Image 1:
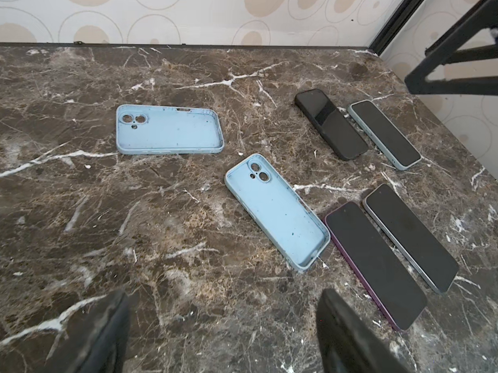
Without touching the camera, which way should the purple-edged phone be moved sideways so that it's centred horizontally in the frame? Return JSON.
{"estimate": "left"}
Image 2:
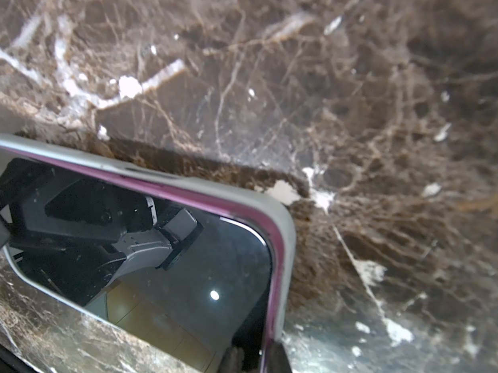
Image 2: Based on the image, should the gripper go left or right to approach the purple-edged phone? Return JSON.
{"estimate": "left"}
